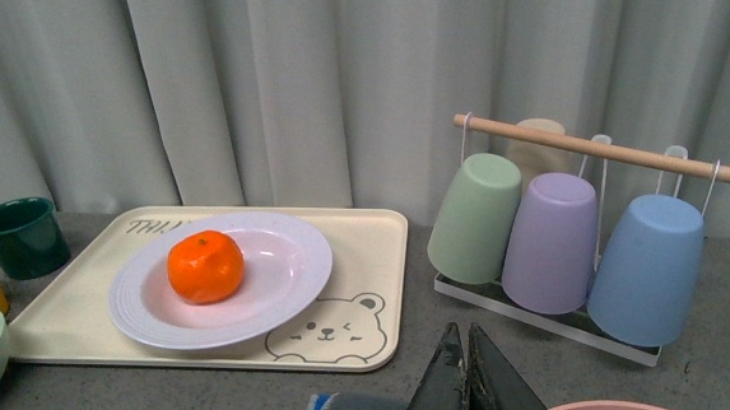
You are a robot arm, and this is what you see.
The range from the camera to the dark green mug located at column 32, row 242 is 22 in.
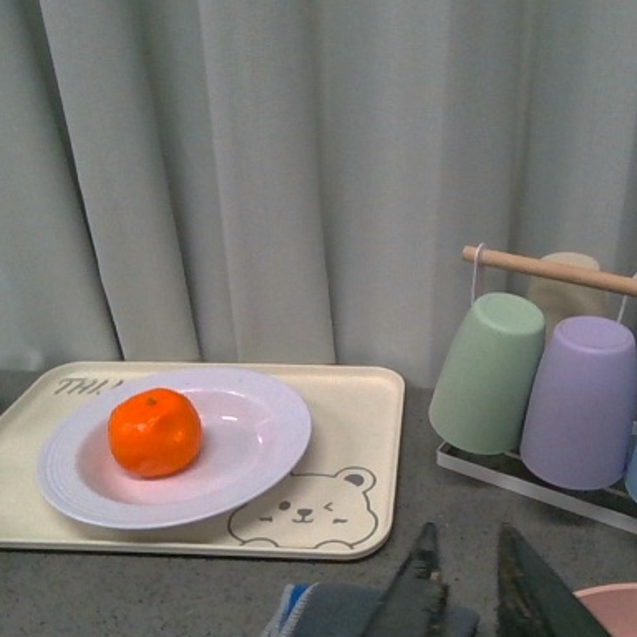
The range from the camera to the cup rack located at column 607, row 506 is 20 in.
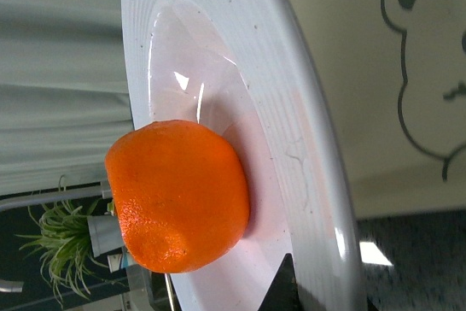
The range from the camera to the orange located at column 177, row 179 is 5 in.
